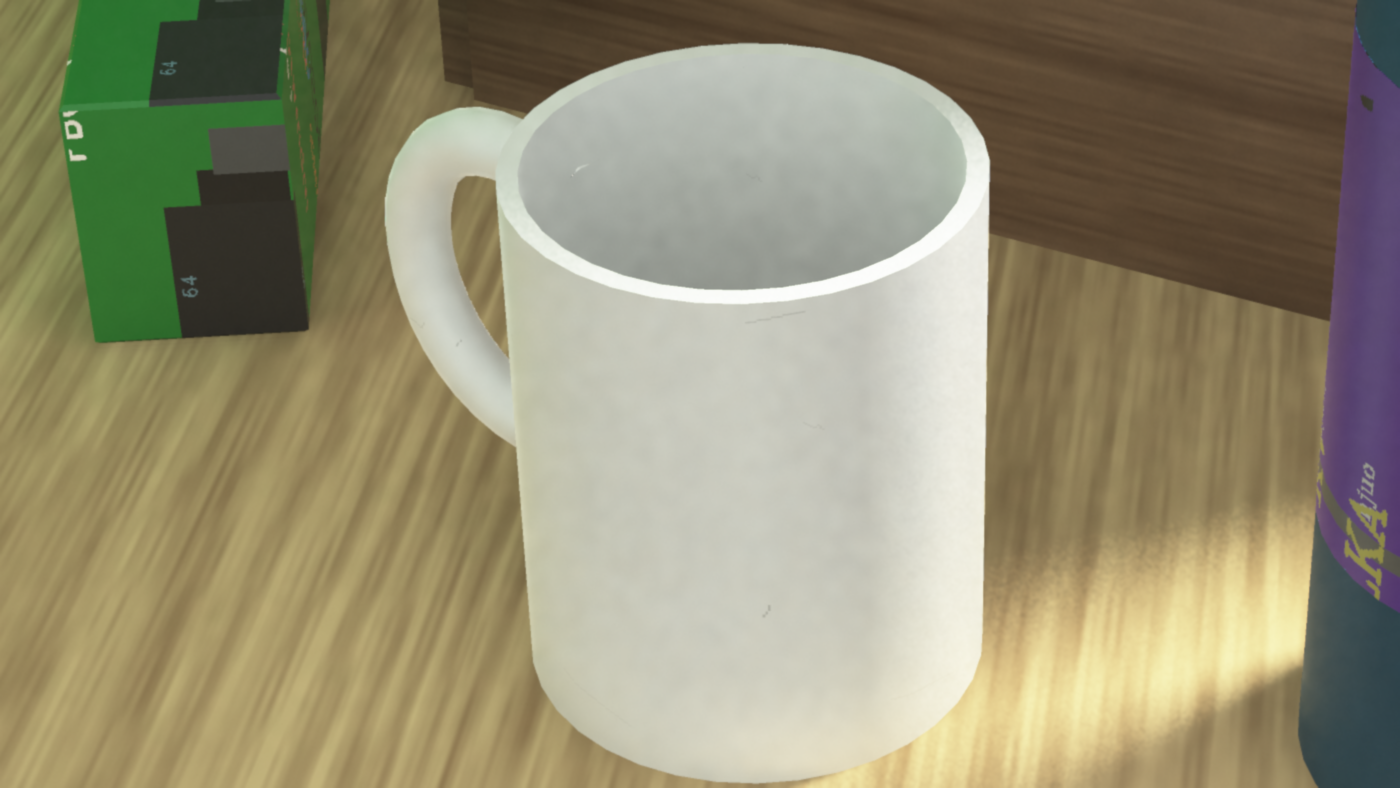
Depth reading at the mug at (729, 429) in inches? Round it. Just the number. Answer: 18
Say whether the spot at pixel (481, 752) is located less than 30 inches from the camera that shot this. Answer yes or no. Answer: yes
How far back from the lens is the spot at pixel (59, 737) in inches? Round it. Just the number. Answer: 20
